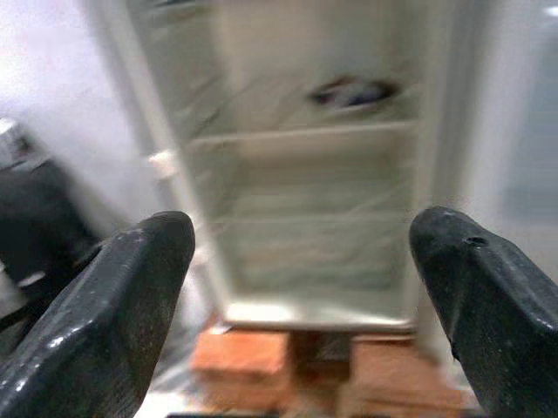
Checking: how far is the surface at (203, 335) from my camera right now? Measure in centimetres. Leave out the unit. 83.1
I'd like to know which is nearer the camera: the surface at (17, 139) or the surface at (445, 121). surface at (445, 121)
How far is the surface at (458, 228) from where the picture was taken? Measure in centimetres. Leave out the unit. 8.3
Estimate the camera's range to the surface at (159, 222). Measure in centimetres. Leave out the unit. 8.5
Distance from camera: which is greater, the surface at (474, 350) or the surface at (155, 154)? surface at (155, 154)
